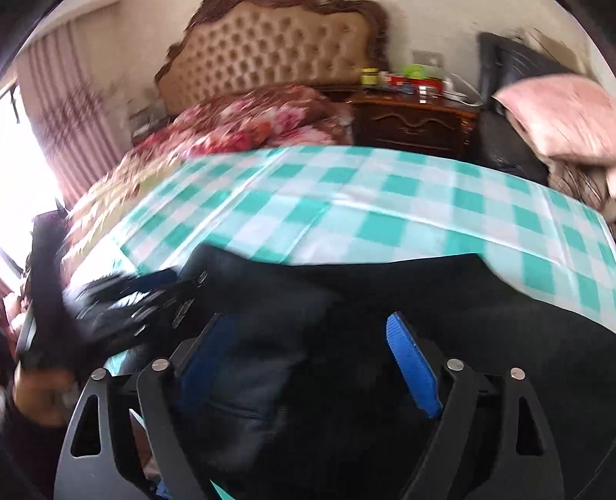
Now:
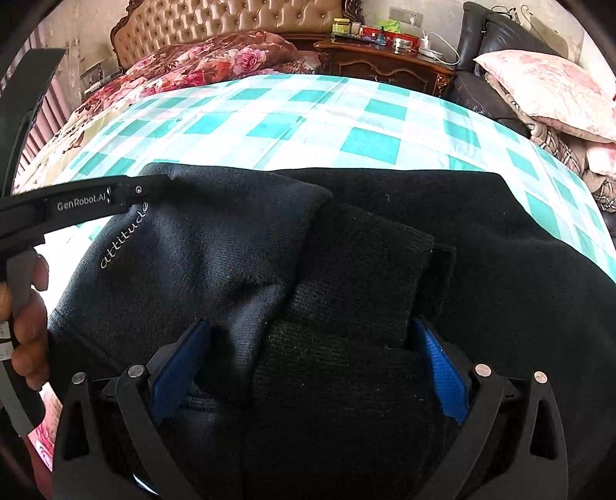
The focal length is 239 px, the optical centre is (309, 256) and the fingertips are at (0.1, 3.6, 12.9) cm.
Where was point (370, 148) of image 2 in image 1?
[380, 233]
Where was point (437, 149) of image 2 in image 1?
[440, 225]
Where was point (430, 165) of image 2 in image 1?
[425, 250]
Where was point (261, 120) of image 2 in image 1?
[296, 204]
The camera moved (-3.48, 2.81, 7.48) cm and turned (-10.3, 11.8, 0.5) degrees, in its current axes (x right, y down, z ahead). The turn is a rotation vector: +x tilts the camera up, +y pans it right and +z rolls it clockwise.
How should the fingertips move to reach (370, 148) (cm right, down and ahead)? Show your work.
Same point in image 1: (380, 233)
Lens distortion: too large to triangulate
Depth by eye ≈ 22.4 cm
Right of the camera ≈ 6.4 cm
Down from the camera ≈ -11.2 cm
From the fingertips = (right, down, depth) - fingertips = (6.4, -11.2, 22.4) - (0.1, 3.6, 12.9) = (6.3, -14.8, 9.5) cm
Between the fingers? no
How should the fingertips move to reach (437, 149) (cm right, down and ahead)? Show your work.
Same point in image 1: (440, 225)
Lens distortion: too large to triangulate
Depth by eye ≈ 22.7 cm
Right of the camera ≈ 14.8 cm
Down from the camera ≈ -12.3 cm
From the fingertips = (right, down, depth) - fingertips = (14.8, -12.3, 22.7) - (0.1, 3.6, 12.9) = (14.7, -15.9, 9.8) cm
Between the fingers? no
